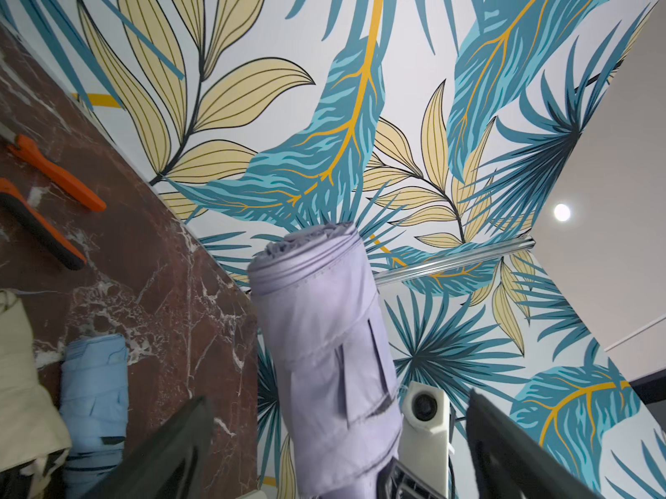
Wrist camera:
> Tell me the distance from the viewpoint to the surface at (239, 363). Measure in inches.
28.4in.
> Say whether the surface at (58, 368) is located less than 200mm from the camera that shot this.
No.
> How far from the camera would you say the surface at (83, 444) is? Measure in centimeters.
28.5cm.
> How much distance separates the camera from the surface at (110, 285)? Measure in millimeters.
390mm.
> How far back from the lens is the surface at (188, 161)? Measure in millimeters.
533mm.
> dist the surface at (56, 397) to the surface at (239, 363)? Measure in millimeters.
448mm.
